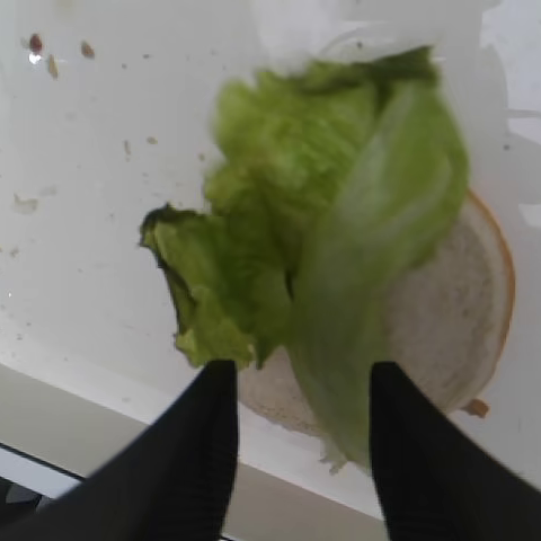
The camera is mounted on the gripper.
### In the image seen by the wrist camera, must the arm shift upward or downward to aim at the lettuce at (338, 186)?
up

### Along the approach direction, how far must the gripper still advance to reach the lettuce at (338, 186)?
2.5 cm

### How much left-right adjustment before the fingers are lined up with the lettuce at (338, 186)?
right by 0.8 cm

